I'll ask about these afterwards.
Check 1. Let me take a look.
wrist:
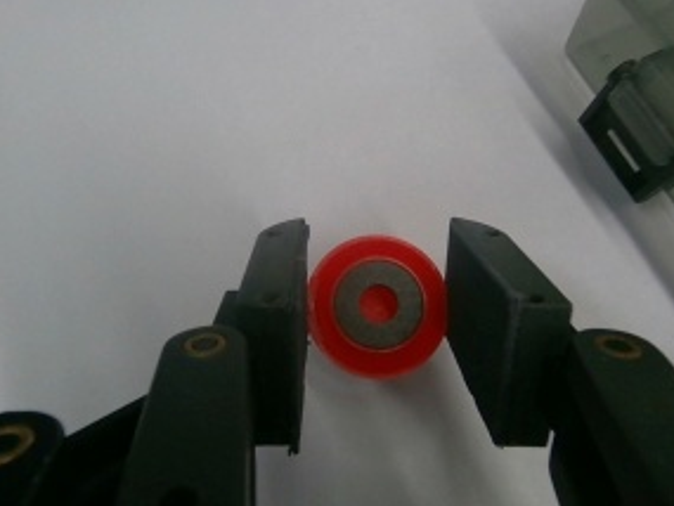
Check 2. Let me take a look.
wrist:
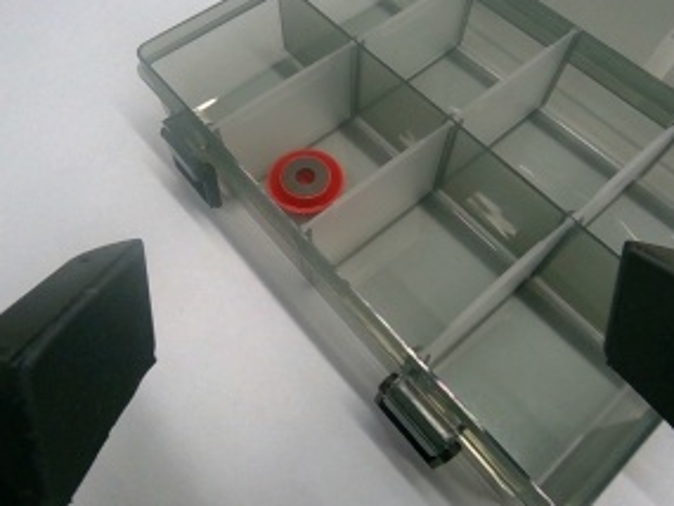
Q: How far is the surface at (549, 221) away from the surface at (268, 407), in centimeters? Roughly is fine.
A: 11
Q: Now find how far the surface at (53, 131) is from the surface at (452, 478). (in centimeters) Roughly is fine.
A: 21
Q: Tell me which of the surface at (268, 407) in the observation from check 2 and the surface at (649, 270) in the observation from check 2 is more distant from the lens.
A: surface at (268, 407) in the observation from check 2
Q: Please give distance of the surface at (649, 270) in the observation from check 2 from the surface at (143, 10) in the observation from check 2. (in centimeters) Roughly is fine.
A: 25
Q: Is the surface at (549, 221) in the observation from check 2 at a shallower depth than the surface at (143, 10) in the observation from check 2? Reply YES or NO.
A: YES
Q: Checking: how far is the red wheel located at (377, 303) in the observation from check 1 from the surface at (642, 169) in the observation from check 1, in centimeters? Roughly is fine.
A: 8
